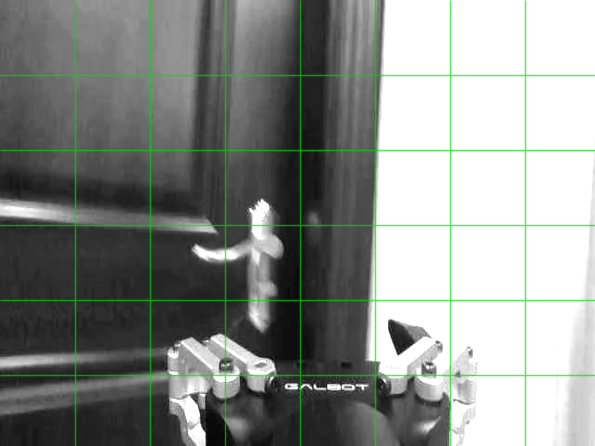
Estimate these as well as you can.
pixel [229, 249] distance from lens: 44.3 cm.
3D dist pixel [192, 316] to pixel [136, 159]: 17.7 cm.
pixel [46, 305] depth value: 36.6 cm.
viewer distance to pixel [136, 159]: 40.0 cm.
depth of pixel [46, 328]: 36.6 cm.
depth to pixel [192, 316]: 42.7 cm.
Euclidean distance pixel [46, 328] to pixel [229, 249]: 22.9 cm.
